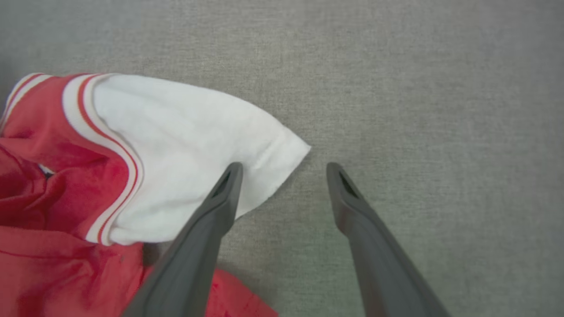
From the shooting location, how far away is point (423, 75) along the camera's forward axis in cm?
14.3

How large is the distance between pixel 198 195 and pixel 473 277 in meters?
0.16

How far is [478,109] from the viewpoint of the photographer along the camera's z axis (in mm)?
135

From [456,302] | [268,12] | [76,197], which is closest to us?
[456,302]

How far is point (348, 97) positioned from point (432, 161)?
0.07 m

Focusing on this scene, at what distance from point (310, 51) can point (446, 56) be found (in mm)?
94

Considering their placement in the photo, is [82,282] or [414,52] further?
[414,52]

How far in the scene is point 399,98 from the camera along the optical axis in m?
0.14

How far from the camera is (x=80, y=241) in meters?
0.12

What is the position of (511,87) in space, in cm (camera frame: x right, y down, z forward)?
(15.5, -4.6, 13.7)

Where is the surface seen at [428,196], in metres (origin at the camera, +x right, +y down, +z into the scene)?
(0.089, 0.024, 0.127)

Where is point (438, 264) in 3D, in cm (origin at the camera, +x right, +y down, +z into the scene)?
(9.1, 6.3, 12.0)

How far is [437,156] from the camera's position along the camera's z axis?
0.13 m

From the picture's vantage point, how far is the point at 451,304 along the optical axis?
115mm

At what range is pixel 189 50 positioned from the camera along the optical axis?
6.40 inches

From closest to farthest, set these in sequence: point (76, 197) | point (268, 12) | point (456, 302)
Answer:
point (456, 302) → point (76, 197) → point (268, 12)

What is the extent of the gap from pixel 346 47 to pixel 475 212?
0.13 meters

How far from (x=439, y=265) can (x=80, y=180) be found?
0.23 metres

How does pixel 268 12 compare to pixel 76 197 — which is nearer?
pixel 76 197

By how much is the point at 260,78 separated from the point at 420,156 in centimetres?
11.6

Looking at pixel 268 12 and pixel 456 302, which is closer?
pixel 456 302

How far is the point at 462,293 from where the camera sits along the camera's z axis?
0.380 feet

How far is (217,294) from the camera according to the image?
112mm
